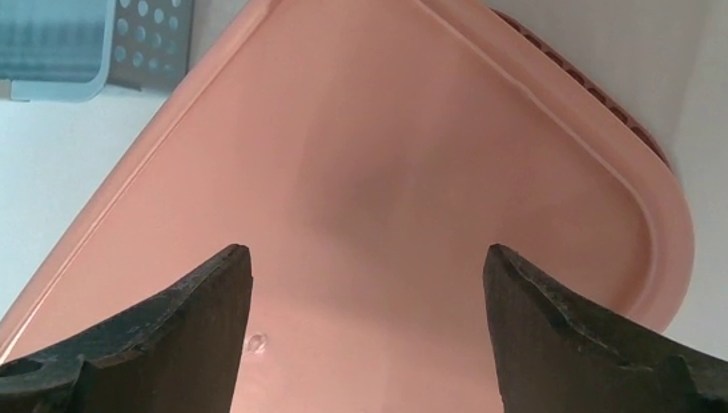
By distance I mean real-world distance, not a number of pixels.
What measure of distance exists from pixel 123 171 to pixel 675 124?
261 millimetres

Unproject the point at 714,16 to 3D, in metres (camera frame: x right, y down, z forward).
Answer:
(0.177, -0.096, 0.282)

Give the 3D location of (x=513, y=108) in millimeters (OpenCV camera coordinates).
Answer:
(40, -26, 152)

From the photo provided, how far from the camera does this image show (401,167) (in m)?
0.164

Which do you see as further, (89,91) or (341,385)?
(89,91)

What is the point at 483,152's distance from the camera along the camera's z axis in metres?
0.156

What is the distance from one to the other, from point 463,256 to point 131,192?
110mm

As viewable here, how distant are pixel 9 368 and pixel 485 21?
0.130m

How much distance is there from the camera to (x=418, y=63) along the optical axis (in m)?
0.158

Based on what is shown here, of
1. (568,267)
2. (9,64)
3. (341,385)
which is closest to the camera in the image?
(568,267)

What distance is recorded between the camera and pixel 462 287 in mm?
164

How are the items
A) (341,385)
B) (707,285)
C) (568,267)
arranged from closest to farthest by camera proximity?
(568,267) < (341,385) < (707,285)

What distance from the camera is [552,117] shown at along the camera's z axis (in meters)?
0.146

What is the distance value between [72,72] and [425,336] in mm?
350

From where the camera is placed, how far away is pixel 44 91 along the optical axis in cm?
31.6

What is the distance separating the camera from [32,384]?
0.212 ft

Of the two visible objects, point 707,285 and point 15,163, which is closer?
point 707,285

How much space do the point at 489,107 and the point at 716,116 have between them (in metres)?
0.195

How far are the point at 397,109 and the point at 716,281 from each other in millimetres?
219

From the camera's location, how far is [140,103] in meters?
0.388

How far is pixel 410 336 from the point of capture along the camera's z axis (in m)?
0.169

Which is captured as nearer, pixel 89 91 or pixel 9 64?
pixel 89 91

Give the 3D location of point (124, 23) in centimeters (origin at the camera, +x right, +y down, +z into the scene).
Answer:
(-12.8, -9.8, 30.4)
